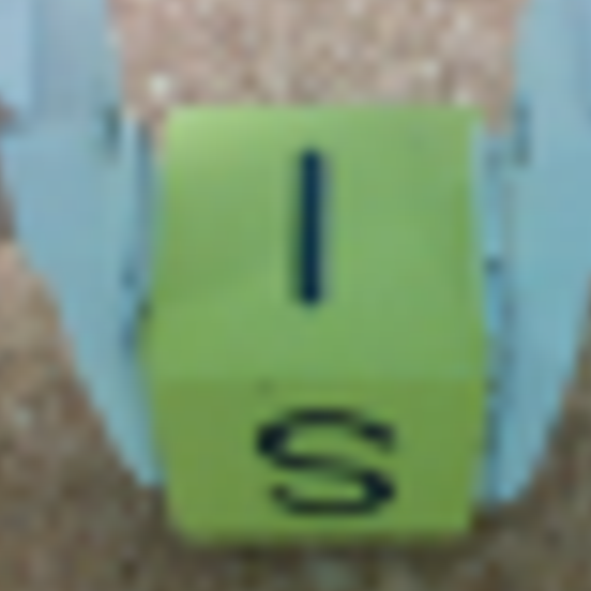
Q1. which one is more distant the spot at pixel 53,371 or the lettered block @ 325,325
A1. spot at pixel 53,371

